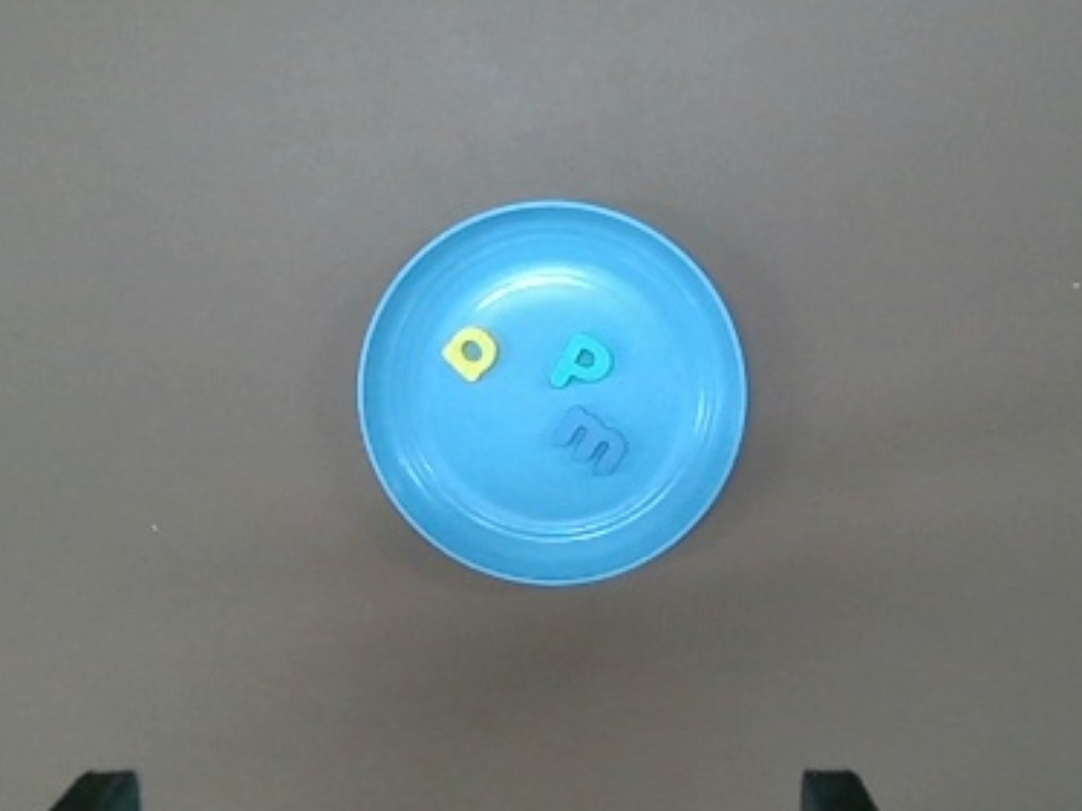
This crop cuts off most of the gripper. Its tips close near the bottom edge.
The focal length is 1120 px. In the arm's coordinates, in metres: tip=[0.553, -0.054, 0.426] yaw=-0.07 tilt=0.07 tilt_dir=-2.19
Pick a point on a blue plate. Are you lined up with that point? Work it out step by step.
Blue plate: at (552, 382)
Spot straight below the gripper: (556, 372)
Error right in the picture ≈ -0.002 m
Error up in the picture ≈ -0.005 m
Picture right, in the arm's axes = (cos(yaw), sin(yaw)) = (cos(-0.07), sin(-0.07)) = (0.998, -0.070)
Picture up, in the arm's axes = (-sin(yaw), cos(yaw)) = (0.070, 0.998)
Move = error right * picture right + error up * picture up = -0.002 * (0.998, -0.070) + (-0.005) * (0.070, 0.998) = (-0.002, -0.005) m
Target = tip + move = (0.553, -0.054) + (-0.002, -0.005) = (0.551, -0.059) m
Distance to move = sqrt((-0.002)^2 + (-0.005)^2) = 0.005 m
Lined up (within 0.02 m)? 0.005 < 0.02, so yes
